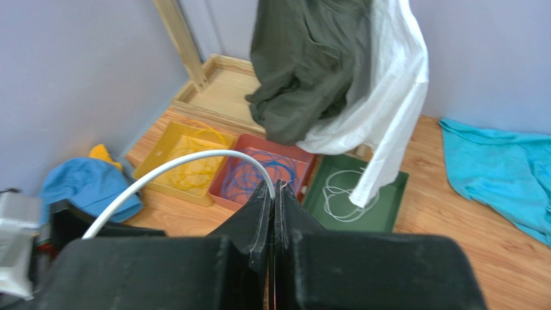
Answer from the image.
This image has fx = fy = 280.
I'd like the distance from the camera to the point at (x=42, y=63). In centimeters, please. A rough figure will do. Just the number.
60

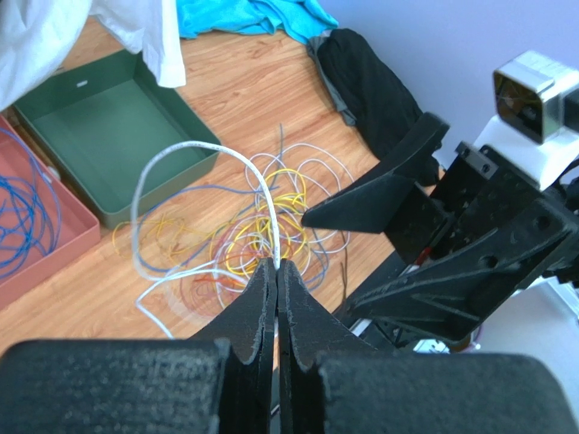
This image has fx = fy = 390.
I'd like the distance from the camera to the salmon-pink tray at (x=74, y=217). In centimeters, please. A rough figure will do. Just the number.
47

